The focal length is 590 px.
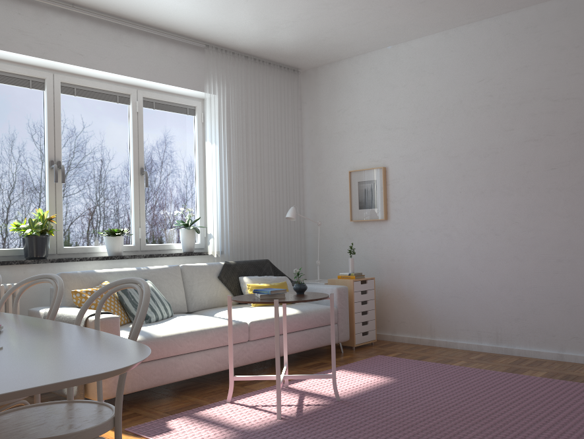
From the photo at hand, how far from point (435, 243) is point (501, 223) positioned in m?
0.66

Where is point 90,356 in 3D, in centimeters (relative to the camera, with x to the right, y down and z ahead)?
(-48, 33, 140)

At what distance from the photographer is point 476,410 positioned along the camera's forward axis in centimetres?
337

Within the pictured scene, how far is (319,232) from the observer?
640 centimetres

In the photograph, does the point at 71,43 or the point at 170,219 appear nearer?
the point at 71,43

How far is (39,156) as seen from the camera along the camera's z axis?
4702 millimetres

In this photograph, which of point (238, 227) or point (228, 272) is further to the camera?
point (238, 227)

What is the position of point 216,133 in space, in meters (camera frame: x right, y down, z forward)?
(-0.72, -0.82, 5.57)

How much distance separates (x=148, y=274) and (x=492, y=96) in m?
3.27

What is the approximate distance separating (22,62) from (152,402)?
2.76m

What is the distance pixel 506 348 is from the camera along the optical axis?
194 inches

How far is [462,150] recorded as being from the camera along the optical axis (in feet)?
17.2

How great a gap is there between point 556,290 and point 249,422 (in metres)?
2.80

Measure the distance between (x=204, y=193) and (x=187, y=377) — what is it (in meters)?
2.32

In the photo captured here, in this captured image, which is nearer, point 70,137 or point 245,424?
point 245,424

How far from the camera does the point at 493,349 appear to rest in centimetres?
501

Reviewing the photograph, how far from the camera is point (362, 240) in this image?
236 inches

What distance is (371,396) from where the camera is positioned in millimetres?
3731

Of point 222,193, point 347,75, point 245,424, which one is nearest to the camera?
point 245,424

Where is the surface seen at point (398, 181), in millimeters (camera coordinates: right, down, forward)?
(1046, -371, 5702)

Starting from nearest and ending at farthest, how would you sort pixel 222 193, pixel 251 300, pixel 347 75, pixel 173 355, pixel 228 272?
pixel 251 300 < pixel 173 355 < pixel 228 272 < pixel 222 193 < pixel 347 75

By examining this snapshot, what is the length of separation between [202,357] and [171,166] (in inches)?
86.5

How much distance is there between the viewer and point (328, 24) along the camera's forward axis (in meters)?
5.16
